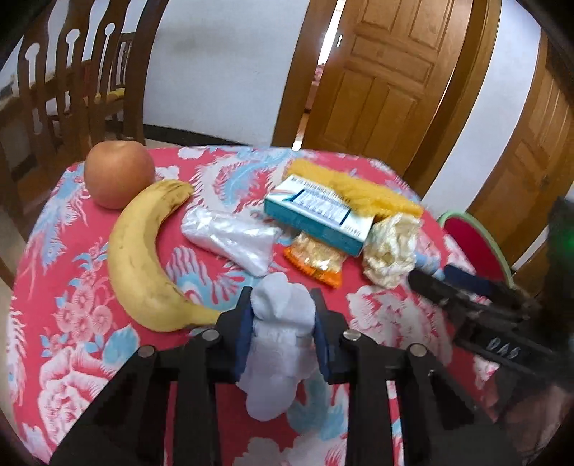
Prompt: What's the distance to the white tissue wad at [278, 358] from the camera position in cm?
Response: approx. 8.7cm

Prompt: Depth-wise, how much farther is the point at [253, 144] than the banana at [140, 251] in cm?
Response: approx. 113.9cm

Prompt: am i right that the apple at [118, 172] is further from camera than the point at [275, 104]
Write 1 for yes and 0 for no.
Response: 0

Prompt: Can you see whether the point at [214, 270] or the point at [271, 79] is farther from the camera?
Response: the point at [271, 79]

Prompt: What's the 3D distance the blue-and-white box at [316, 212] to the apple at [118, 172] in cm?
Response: approx. 17.2cm

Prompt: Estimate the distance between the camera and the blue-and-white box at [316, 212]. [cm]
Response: approx. 17.4cm

